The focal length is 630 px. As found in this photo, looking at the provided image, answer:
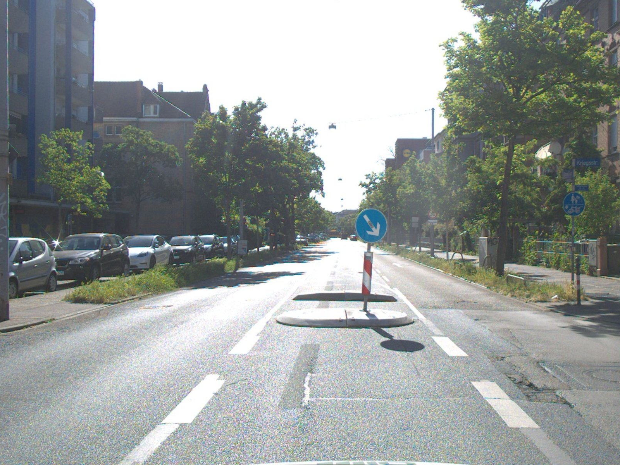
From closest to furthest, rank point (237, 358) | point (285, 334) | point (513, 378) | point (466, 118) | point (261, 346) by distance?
point (513, 378)
point (237, 358)
point (261, 346)
point (285, 334)
point (466, 118)

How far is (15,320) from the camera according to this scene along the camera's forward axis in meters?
11.9

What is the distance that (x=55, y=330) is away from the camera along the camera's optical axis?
34.9ft

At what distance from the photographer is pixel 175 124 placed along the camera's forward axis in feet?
222

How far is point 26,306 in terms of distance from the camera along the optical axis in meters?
14.4

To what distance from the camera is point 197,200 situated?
70659mm

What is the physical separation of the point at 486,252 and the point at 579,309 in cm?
1122

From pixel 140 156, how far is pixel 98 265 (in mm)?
40220

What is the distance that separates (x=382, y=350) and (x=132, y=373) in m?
3.17

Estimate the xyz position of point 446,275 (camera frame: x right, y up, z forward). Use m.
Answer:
(5.68, -1.69, 25.75)

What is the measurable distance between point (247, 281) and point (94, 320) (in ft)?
35.0

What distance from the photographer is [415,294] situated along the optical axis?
1699 cm

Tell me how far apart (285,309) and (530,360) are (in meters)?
6.37

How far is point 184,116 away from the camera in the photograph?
67.8 meters

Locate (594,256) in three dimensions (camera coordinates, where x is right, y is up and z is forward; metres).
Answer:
(10.92, -0.87, 23.63)

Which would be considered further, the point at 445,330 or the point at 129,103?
the point at 129,103

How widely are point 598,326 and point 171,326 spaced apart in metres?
7.43

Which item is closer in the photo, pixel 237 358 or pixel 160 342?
pixel 237 358

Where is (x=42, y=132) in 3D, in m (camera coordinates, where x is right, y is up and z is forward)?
(-21.41, 7.65, 50.85)

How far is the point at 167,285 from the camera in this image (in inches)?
778

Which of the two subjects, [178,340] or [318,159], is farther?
[318,159]

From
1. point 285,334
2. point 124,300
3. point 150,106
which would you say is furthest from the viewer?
point 150,106

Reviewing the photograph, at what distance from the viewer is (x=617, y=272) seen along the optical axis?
76.7 feet
